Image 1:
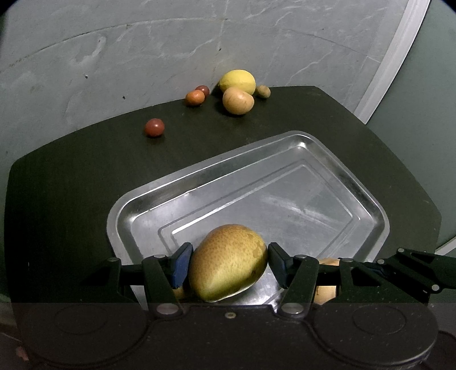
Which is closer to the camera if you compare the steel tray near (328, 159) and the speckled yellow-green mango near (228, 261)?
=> speckled yellow-green mango
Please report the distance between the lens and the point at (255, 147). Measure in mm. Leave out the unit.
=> 248
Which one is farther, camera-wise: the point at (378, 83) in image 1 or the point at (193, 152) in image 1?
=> point at (378, 83) in image 1
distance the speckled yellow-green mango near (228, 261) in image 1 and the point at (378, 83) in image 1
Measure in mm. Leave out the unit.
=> 805
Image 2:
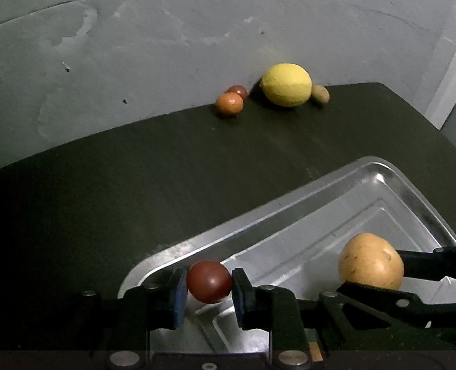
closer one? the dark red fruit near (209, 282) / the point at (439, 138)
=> dark red fruit near (209, 282)
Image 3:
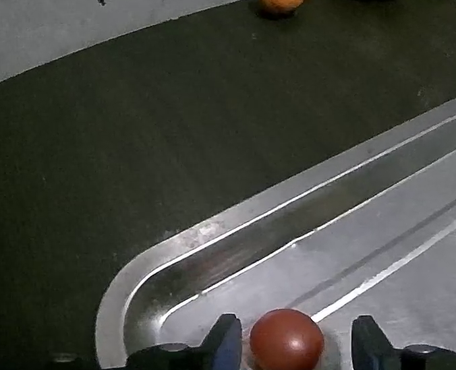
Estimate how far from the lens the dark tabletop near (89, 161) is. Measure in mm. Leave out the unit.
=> 221
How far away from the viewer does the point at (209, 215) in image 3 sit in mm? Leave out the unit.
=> 201
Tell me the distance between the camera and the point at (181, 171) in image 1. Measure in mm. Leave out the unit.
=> 209
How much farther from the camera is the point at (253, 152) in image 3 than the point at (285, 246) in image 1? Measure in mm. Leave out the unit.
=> 32
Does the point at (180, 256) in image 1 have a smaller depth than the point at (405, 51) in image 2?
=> Yep
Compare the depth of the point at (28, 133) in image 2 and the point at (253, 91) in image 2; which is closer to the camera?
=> point at (28, 133) in image 2
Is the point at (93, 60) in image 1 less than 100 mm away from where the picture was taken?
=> Nope
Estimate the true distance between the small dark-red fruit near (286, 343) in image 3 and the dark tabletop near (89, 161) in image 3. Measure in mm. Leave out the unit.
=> 120
